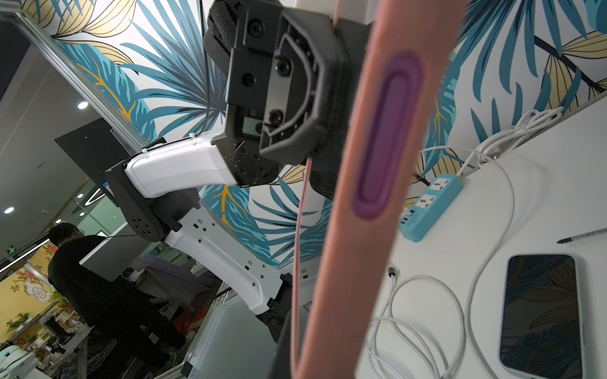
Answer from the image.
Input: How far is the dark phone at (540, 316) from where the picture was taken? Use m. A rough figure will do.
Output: 0.30 meters
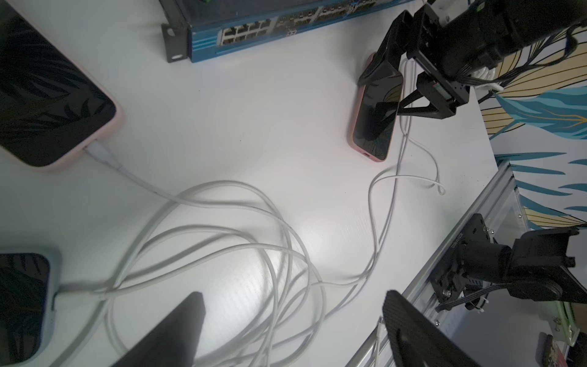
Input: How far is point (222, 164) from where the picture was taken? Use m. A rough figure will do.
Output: 0.21 meters
